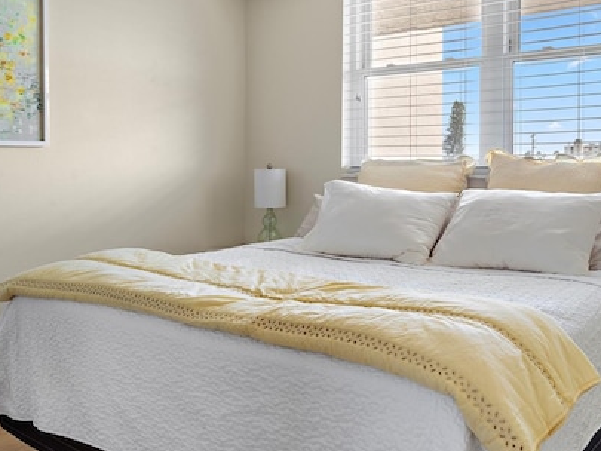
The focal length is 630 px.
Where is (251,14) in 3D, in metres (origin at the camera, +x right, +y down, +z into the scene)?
(-0.32, -1.40, 4.12)

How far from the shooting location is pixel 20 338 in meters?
2.21

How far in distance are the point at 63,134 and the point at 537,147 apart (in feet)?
7.78

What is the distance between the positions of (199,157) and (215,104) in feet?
1.22

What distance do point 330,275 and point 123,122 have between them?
1722mm

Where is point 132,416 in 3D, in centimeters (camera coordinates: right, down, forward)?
(-48, 55, 185)

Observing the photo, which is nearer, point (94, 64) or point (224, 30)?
point (94, 64)

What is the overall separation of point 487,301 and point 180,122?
2.62m

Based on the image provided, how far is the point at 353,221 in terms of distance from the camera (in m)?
2.86

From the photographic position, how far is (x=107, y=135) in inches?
134

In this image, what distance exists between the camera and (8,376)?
2.25 m

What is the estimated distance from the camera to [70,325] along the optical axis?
203cm

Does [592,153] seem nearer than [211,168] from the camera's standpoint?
Yes

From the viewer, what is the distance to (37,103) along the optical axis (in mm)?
3084

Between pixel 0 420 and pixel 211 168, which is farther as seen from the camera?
pixel 211 168

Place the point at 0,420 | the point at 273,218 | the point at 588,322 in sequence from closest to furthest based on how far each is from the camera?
1. the point at 588,322
2. the point at 0,420
3. the point at 273,218

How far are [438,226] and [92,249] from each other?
183cm

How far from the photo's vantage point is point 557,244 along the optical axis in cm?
237

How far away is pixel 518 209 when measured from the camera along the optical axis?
8.31 ft

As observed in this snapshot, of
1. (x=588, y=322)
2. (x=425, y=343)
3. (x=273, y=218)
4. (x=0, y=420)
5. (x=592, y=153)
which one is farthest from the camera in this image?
(x=273, y=218)

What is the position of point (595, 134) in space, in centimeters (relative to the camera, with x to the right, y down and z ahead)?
(137, -42, 289)

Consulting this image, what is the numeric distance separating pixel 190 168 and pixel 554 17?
7.24ft

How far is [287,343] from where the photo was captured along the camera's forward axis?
151 centimetres
